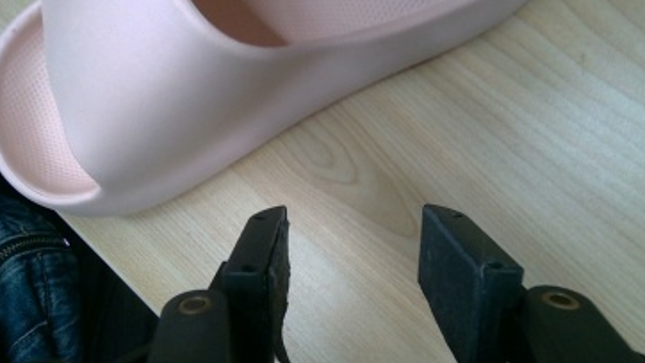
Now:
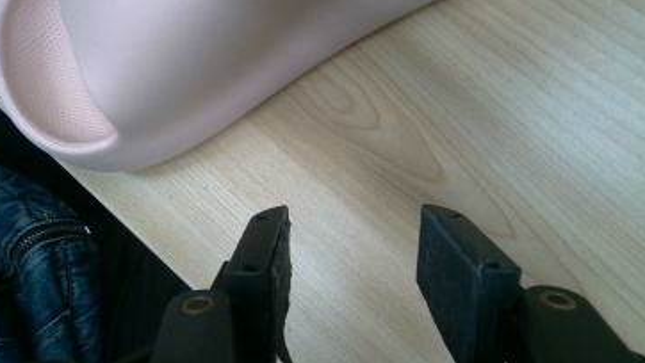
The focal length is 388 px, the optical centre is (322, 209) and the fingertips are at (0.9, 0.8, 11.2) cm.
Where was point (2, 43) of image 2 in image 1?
out of view
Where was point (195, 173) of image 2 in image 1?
[178, 218]
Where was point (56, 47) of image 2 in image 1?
[44, 99]
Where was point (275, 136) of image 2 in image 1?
[257, 187]
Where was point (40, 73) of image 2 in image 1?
[27, 124]
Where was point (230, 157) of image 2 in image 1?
[213, 205]
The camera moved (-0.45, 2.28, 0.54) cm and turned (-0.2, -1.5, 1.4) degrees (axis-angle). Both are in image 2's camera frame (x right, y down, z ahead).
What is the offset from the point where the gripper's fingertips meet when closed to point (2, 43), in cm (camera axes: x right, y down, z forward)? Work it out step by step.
In image 1: out of view, so can't triangulate
Estimated depth ~ 15.7 cm
Right of the camera ~ -13.1 cm
Down from the camera ~ -6.8 cm
Offset = (right, down, depth) - fingertips = (-13.1, -6.8, 15.7) - (0.9, 0.8, 11.2) = (-14.0, -7.6, 4.5) cm
If I closed now, would that point be between the fingertips? no
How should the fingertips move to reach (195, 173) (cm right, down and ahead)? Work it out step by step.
In image 1: (178, 218)
Lens distortion: small
With the camera's turn undone = (178, 218) rotated by (0.2, 1.5, -1.4) degrees = (190, 220)
Shift in y = 220 - 173 = 47 px
Pixels from centre = 220 - 209 = 11 px
Depth = (focal length * move down - pixels from centre * move ahead) / shift = (388 * 2.28 - 11 * 0.54) / 47 = (884.64 - 5.94) / 47 = 878.7 / 47 = 18.7 cm
Right of the camera = (x - centre x) * depth / focal length = (195 - 322) * 18.7 / 388 = -6.1 cm
Down from the camera = (y - centre y) * depth / focal length = (173 - 209) * 18.7 / 388 = -1.7 cm
Offset = (right, down, depth) - fingertips = (-6.1, -1.7, 18.7) - (0.9, 0.8, 11.2) = (-7.0, -2.5, 7.5) cm
If I closed now, would that point be between the fingertips? no
